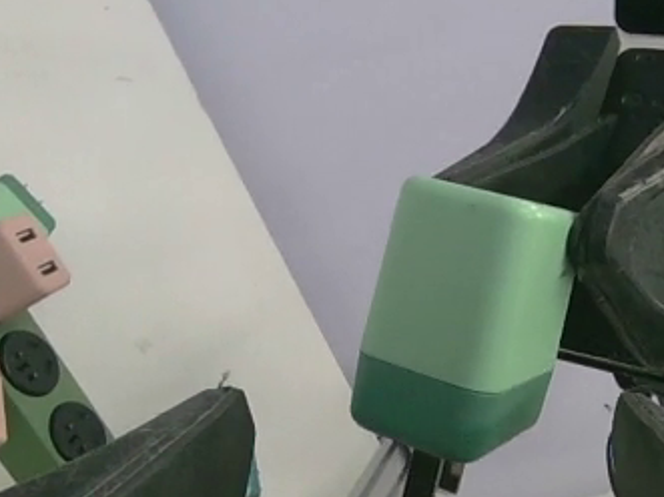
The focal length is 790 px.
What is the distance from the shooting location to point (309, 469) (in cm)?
67.6

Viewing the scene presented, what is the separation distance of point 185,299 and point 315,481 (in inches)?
7.64

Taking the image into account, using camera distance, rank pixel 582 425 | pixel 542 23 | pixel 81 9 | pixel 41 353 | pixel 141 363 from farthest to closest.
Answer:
pixel 582 425, pixel 542 23, pixel 81 9, pixel 141 363, pixel 41 353

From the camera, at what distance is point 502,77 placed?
77.8 centimetres

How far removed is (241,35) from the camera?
839mm

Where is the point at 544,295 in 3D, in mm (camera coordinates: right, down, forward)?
(36, 8, 131)

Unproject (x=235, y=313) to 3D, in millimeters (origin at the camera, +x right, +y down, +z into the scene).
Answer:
(-81, 57, 693)

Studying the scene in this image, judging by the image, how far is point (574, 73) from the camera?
0.737 ft

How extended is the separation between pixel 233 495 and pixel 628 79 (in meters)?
0.17

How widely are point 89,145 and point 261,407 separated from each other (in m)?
0.24

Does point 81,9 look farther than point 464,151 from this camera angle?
No

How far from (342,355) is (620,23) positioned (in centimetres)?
63.5

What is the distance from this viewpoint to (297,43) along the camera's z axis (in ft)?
2.71

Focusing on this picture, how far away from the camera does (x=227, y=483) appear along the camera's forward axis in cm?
13.7

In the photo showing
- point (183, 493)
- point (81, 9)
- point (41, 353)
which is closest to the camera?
point (183, 493)

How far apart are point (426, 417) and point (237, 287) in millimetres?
599

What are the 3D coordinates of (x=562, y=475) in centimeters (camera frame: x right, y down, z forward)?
(25.5, 25.3, 83.2)

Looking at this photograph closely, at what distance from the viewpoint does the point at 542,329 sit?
13.2cm

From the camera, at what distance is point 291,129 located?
839mm

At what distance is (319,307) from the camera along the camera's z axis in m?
0.86

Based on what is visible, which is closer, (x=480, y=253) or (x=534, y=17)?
(x=480, y=253)

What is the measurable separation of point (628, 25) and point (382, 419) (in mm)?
194

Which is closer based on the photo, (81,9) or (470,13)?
(81,9)
